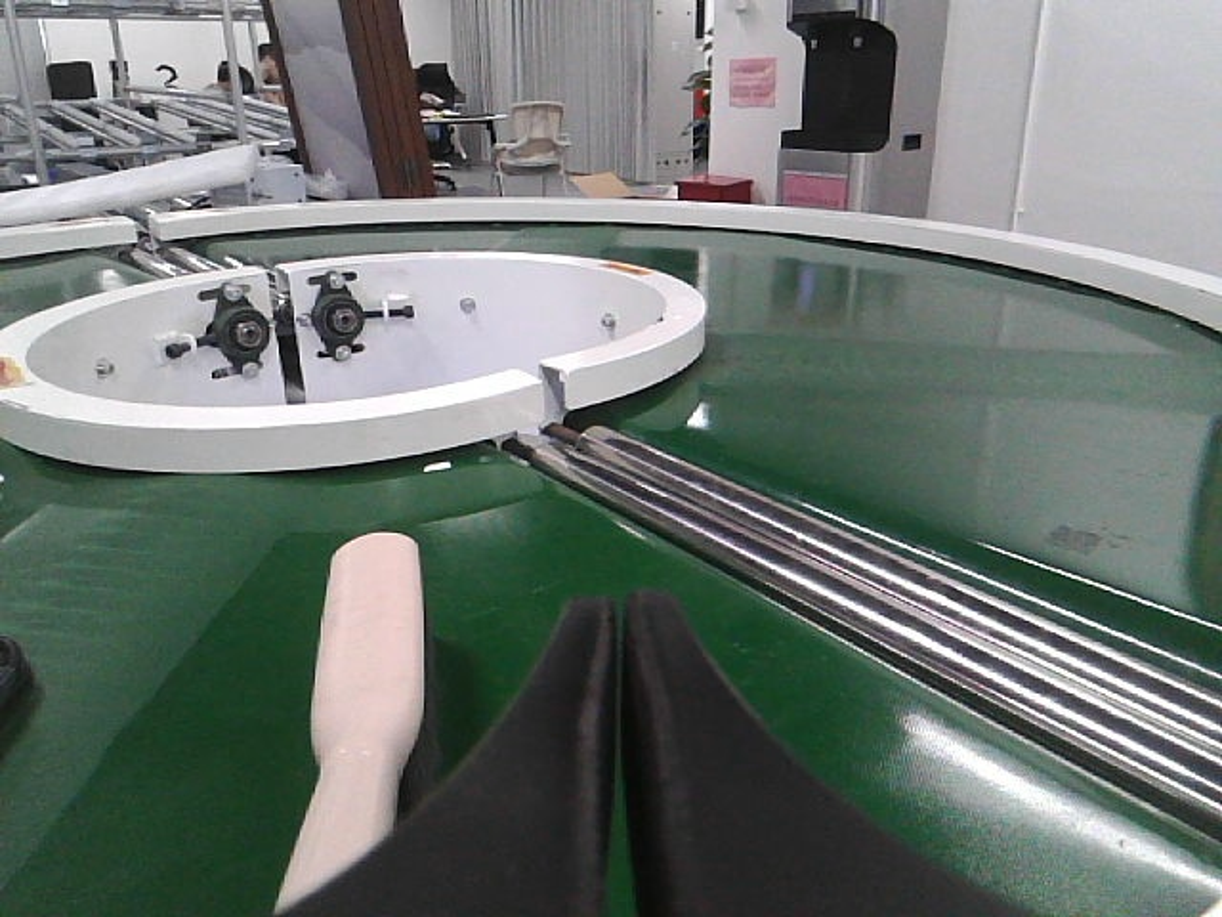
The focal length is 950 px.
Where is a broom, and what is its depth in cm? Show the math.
Pixel: (365, 669)
Edge pixels: (311, 717), (419, 733)
Apparent span = √((419 - 311)² + (733 - 717)²) = 109 px
True span ≈ 3.6 cm
Distance = focal length · true span / apparent span = 950 · 3.6 / 109 = 31.4 cm
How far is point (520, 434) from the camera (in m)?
0.683
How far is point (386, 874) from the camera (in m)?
0.063
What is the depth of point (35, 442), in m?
0.646
